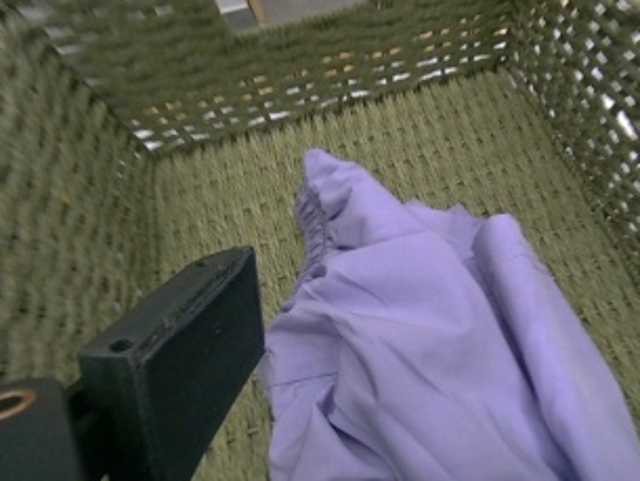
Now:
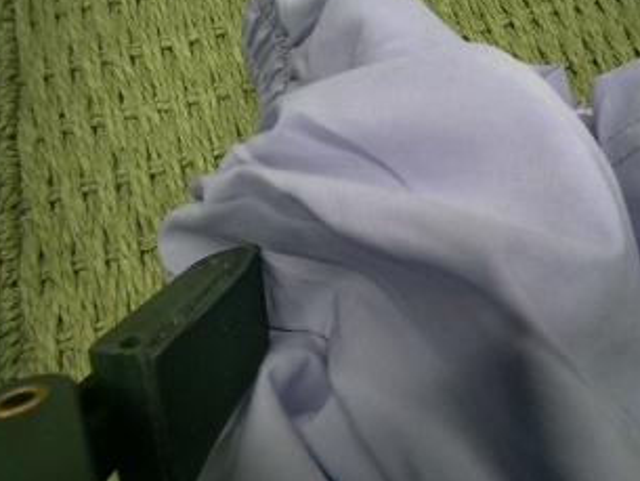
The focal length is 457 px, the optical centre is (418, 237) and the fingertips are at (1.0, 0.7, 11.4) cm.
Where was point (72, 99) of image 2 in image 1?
[191, 246]
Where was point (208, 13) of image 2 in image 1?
[271, 186]
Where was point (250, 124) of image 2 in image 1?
[299, 257]
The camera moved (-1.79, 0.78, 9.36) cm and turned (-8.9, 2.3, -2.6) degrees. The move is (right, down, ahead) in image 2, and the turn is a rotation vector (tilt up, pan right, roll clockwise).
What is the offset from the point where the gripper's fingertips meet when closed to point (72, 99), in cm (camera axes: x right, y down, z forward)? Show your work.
In image 1: (191, 246)
Lens distortion: small
With the camera's turn undone = (191, 246) rotated by (8.9, -2.3, 2.6) degrees = (166, 163)
Disparity in x = 166 - 72 = 94 px
Pixels from centre = 166 - 418 = -252 px
Depth = (focal length * move right - pixels from centre * move ahead) / disparity = (457 * (-1.79) - (-252) * 9.36) / 94 = (-818.03 - (-2358.72)) / 94 = 1540.69 / 94 = 16.4 cm
Right of the camera ≈ -12.6 cm
Down from the camera ≈ -5.0 cm
Offset = (right, down, depth) - fingertips = (-12.6, -5.0, 16.4) - (1.0, 0.7, 11.4) = (-13.6, -5.7, 5.0) cm
Between the fingers? no
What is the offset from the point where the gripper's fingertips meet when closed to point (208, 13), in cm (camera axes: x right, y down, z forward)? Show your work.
In image 1: (271, 186)
Lens distortion: small
With the camera's turn undone = (271, 186) rotated by (8.9, -2.3, 2.6) degrees = (250, 104)
Disparity in y = 104 - 13 = 91 px
Pixels from centre = 104 - 237 = -133 px
Depth = (focal length * move down - pixels from centre * move ahead) / disparity = (457 * 0.78 - (-133) * 9.36) / 91 = (356.46 - (-1244.88)) / 91 = 1601.34 / 91 = 17.6 cm
Right of the camera = (x - centre x) * depth / focal length = (208 - 418) * 17.6 / 457 = -8.1 cm
Down from the camera = (y - centre y) * depth / focal length = (13 - 237) * 17.6 / 457 = -8.6 cm
Offset = (right, down, depth) - fingertips = (-8.1, -8.6, 17.6) - (1.0, 0.7, 11.4) = (-9.1, -9.3, 6.2) cm
Between the fingers? no
